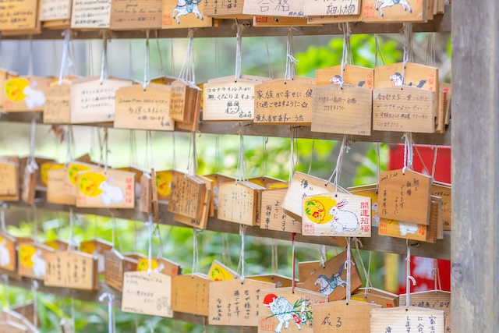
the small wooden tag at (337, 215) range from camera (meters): 1.84
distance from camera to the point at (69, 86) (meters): 2.29
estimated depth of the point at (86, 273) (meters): 2.35
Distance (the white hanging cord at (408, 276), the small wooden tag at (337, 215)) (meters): 0.18
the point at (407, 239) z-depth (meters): 1.81
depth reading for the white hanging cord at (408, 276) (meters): 1.81
